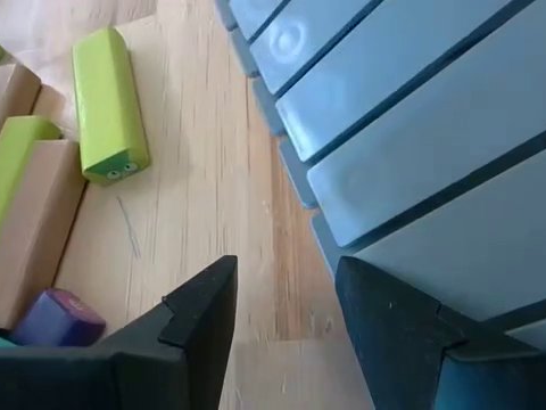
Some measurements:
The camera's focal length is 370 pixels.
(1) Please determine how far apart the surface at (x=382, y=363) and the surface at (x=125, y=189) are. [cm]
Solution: Somewhere around 11.4 centimetres.
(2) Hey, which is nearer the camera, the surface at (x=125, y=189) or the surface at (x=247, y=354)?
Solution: The surface at (x=247, y=354) is closer to the camera.
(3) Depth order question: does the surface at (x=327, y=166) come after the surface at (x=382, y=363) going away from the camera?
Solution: yes
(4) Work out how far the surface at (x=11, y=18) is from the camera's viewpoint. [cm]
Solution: Close to 22.8 centimetres.
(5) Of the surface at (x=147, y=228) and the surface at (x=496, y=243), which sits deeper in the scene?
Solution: That would be the surface at (x=147, y=228).
